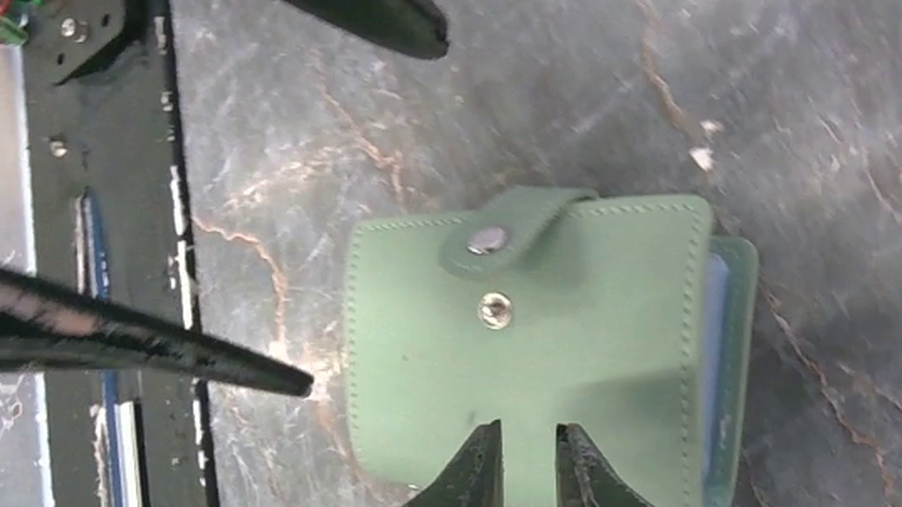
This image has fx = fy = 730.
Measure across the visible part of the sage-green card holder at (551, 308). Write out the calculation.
True span ~ 10.6 cm
Edges: (347, 332), (745, 373)
Apparent span = sqrt((745 - 347)**2 + (373 - 332)**2) = 400 px
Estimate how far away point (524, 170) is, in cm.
20.8
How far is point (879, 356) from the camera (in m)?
0.16
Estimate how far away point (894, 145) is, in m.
0.16
